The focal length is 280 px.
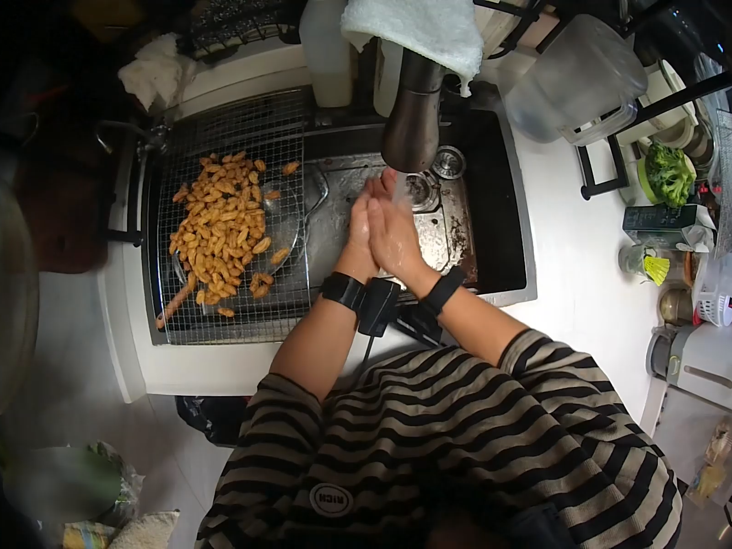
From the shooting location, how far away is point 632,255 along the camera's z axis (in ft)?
1.30

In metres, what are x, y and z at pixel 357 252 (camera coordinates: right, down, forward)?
(-0.011, -0.029, 0.362)

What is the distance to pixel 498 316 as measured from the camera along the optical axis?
0.30m

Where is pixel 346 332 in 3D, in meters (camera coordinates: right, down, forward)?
(-0.025, 0.070, 0.337)

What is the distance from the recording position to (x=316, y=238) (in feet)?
2.14

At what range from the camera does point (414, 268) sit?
33.6cm

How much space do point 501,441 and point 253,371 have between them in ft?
1.26

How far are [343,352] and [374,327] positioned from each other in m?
0.05

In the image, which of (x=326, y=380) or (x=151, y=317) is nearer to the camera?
(x=326, y=380)

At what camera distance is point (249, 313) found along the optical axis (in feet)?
1.41

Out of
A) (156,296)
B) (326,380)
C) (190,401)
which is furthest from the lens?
(190,401)

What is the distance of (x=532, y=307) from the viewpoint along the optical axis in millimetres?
449

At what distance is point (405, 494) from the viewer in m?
0.16

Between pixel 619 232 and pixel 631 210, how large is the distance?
66 millimetres

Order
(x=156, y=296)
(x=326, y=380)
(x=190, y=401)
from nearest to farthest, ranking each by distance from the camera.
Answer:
1. (x=326, y=380)
2. (x=156, y=296)
3. (x=190, y=401)

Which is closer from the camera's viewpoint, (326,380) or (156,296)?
(326,380)

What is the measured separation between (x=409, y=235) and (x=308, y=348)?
7.20 inches

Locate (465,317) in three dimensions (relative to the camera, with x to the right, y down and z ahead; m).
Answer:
(0.114, 0.049, 0.305)

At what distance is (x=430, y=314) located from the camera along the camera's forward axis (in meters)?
0.34

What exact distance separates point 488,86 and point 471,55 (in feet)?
1.36

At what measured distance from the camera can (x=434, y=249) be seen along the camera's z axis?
2.100 feet

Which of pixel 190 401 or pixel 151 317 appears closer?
pixel 151 317

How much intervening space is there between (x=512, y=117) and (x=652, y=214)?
0.38 m
